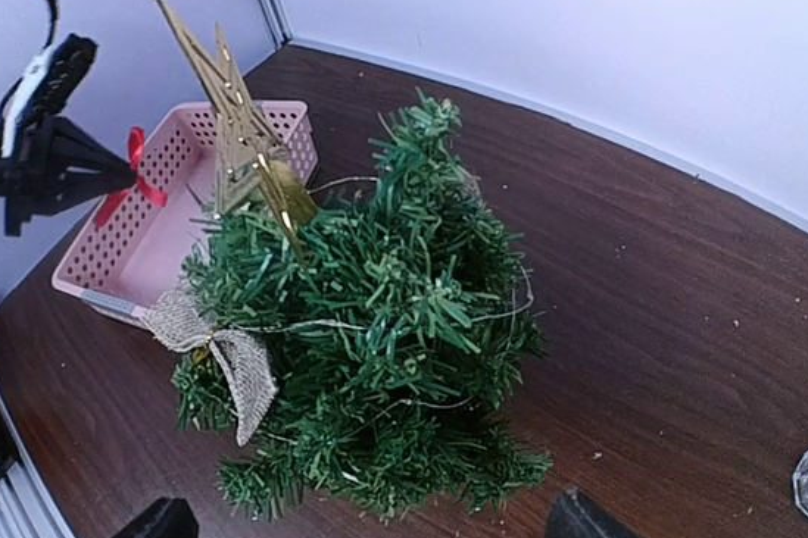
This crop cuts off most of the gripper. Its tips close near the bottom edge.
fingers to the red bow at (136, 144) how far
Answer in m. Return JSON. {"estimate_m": 0.387}
